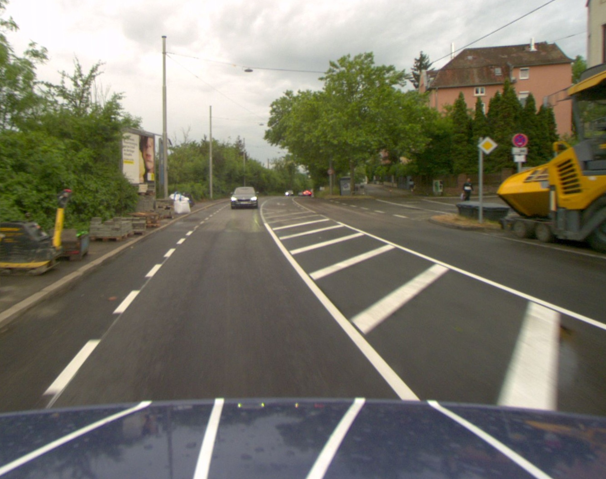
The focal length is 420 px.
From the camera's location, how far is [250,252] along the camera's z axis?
1000cm

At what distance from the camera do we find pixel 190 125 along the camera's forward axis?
129 feet

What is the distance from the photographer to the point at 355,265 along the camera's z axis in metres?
8.61

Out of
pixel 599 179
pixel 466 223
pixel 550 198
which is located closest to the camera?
pixel 599 179

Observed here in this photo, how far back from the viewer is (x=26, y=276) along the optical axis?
20.2 ft

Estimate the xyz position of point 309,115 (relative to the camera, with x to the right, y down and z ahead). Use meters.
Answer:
(0.29, -11.65, 38.90)

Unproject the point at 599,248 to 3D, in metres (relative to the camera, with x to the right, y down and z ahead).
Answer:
(6.01, 0.09, 10.24)

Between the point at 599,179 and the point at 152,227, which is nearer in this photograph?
the point at 599,179

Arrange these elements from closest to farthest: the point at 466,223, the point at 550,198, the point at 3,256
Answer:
the point at 3,256
the point at 550,198
the point at 466,223

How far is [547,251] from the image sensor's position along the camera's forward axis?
36.5 feet

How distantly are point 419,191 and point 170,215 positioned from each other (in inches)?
1158

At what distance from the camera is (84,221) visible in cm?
1119

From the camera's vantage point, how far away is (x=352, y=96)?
40310 millimetres

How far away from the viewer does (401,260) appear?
30.7 feet

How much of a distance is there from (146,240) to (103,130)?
4.42 metres

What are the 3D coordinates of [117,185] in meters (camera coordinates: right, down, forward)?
(-6.94, -1.96, 14.26)

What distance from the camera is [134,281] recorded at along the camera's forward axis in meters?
7.05

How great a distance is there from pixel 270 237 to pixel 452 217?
9.06 meters

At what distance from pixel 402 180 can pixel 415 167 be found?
48.9 feet

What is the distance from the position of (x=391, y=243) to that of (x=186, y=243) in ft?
18.2

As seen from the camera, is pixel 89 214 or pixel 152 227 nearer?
pixel 89 214

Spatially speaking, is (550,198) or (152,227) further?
(152,227)

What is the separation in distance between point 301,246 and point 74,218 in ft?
21.9
